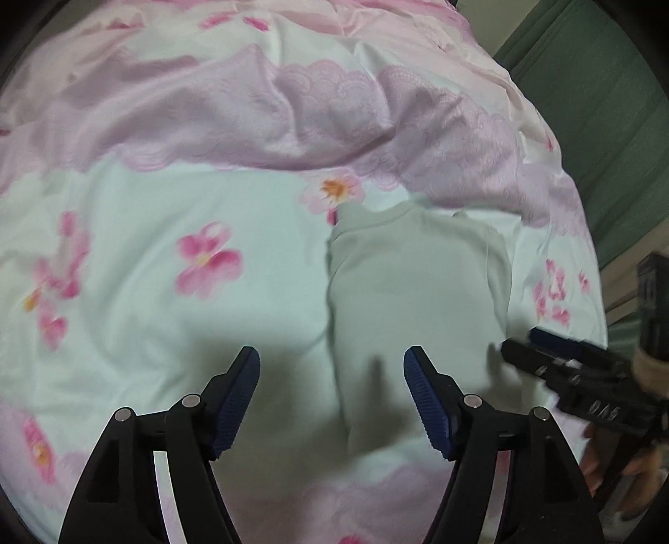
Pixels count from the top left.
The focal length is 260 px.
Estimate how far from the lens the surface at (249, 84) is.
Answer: 15.4 cm.
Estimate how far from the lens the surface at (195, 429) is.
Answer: 6.1 cm.
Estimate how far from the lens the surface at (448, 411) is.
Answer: 6.9 cm.
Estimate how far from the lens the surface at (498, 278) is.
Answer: 21.3 cm.
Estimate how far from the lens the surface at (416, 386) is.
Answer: 9.7 cm.
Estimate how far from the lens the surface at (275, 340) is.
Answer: 16.1 cm.
